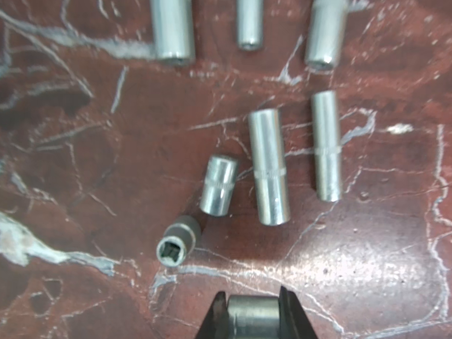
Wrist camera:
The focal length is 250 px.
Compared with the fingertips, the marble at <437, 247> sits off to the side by 0.091 metres to the right.
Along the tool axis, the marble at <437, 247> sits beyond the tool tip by 0.029 metres.
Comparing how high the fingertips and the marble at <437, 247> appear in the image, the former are lower.
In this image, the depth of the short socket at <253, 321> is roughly 0.088 metres.
